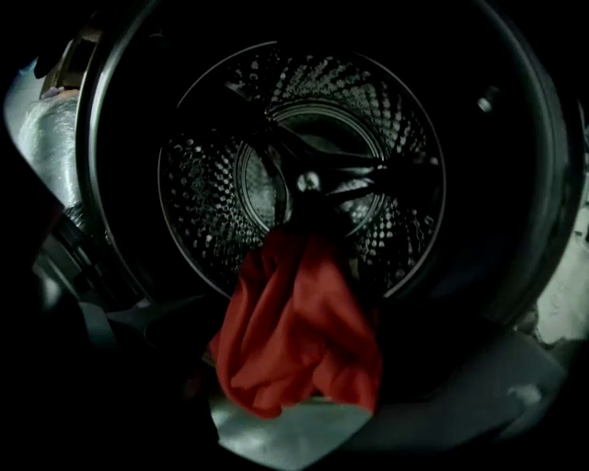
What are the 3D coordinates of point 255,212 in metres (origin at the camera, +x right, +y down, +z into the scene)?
(-0.146, -0.075, 0.513)

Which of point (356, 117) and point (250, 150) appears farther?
point (250, 150)

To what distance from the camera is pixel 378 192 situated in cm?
38.5

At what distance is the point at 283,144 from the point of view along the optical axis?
38.6cm

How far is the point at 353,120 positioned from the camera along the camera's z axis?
11.99 inches

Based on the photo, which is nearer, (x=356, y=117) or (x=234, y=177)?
(x=356, y=117)

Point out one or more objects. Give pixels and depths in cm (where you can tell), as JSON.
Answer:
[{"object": "perforated drum", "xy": [303, 166], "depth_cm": 41.8}, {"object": "red garment", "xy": [295, 340]}]

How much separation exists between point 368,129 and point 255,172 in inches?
14.90

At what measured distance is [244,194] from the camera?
48.8 centimetres

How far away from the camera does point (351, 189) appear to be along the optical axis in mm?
410

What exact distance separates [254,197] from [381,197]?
432 mm

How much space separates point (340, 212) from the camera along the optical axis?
452mm

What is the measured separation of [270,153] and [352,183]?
278 mm

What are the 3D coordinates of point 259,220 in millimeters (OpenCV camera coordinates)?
(-134, -43, 521)

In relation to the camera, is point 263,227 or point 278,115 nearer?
point 278,115

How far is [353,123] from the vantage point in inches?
12.29

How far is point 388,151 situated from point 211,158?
475 mm

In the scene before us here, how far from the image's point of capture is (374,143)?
31.9 cm
